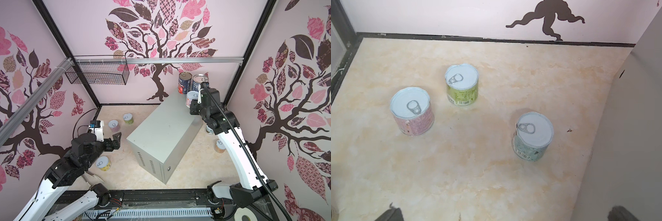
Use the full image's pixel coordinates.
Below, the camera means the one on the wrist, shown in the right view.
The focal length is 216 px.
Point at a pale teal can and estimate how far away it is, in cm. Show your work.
Position in the image: (532, 136)
Edges: (520, 158), (542, 115)
Size in pixels = sqrt((542 - 520)**2 + (158 - 115)**2) = 48 px
True size ~ 9.3 cm
Distance = focal length * true size / size in pixels = 216 * 9.3 / 48 = 41.9 cm
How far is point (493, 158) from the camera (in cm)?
44.2
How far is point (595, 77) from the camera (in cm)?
61.5
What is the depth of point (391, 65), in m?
0.560
